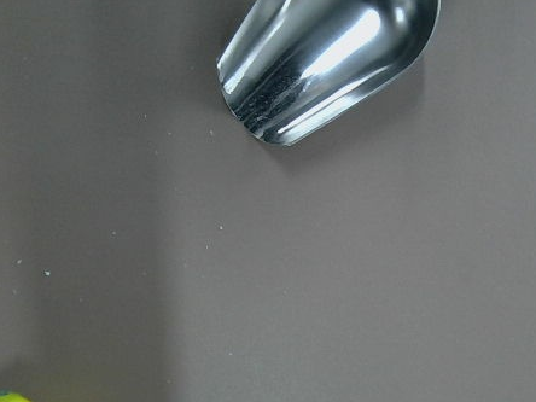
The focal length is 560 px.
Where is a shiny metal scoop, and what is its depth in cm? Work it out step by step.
Location: (319, 44)
Endpoints: (217, 62), (412, 62)
Apparent size = 412 − 217 = 195 px
Real size ≈ 12.1 cm
Depth = focal length × real size / apparent size = 560 × 12.1 / 195 = 34.7 cm
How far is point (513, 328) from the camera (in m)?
0.397
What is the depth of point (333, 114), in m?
0.353
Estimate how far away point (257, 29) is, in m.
0.343
